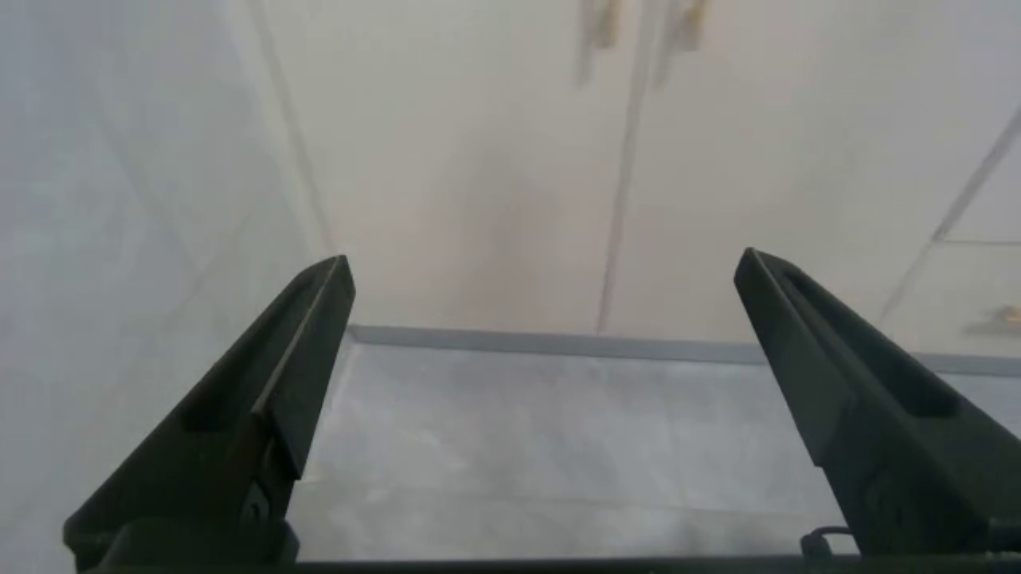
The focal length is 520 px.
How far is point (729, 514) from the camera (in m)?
0.689
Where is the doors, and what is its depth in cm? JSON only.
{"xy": [479, 145], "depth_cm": 58.1}
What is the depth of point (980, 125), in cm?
52.4
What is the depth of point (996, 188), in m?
0.572
